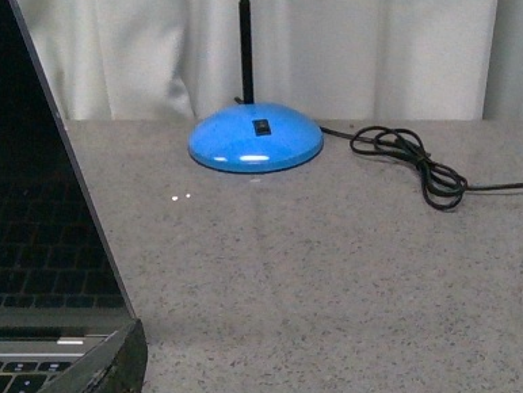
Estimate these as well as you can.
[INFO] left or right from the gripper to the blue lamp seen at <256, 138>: left
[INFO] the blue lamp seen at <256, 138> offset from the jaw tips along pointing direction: 42 centimeters
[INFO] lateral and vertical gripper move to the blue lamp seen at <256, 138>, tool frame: left by 7 centimeters / down by 14 centimeters
